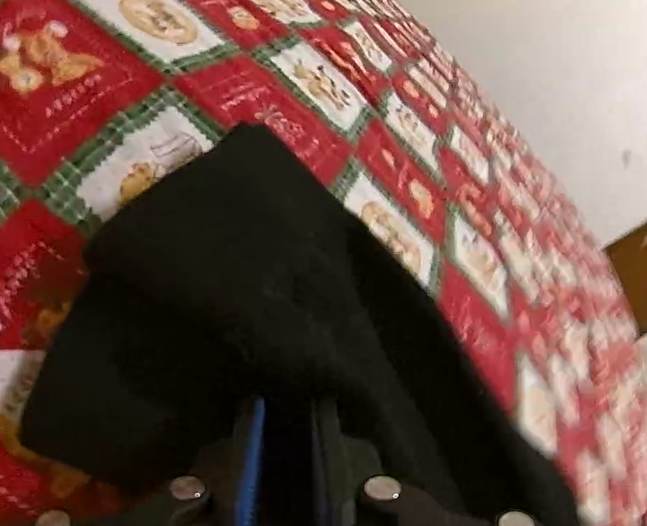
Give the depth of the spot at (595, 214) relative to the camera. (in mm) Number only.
2318

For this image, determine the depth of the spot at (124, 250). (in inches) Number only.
4.4

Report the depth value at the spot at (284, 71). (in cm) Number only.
28.0

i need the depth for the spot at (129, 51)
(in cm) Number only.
18.4

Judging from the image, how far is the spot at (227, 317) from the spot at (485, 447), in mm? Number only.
121

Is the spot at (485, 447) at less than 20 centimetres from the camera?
Yes.

